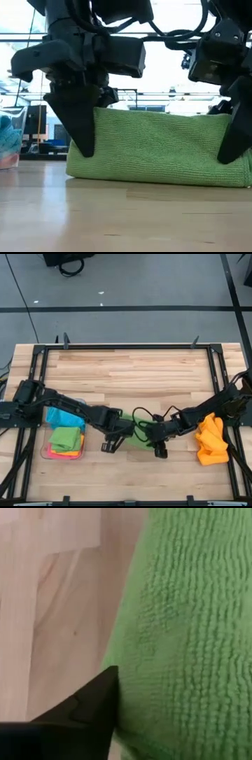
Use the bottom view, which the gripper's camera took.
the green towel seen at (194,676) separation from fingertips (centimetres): 4.1
